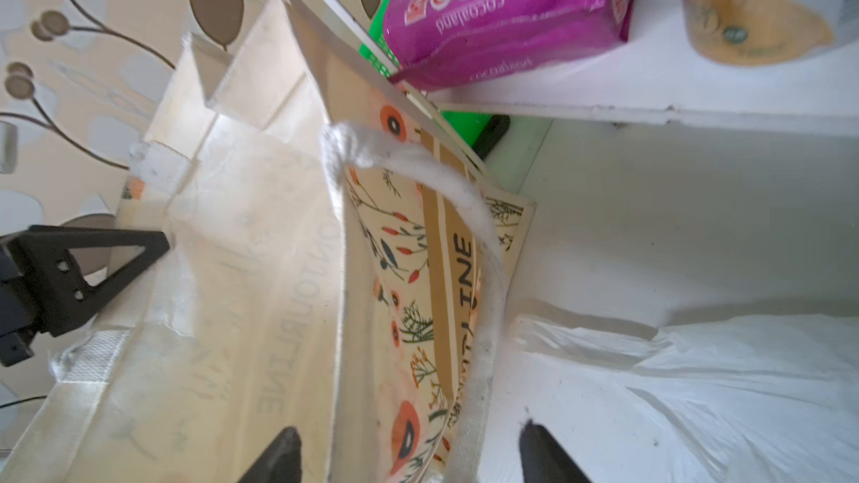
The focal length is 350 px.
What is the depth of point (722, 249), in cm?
26.6
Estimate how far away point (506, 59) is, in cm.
21.0
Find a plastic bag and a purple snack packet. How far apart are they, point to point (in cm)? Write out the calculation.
Plastic bag: pixel (731, 427), depth ≈ 23.1 cm
Purple snack packet: pixel (499, 6), depth ≈ 17.9 cm
Difference across the image ≈ 27.8 cm
Depth difference = 23.1 − 17.9 = 5.2 cm
Straight-line distance = √(difference across the image² + depth difference²) = √(27.8² + 5.2²) = 28.3 cm
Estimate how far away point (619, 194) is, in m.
0.33
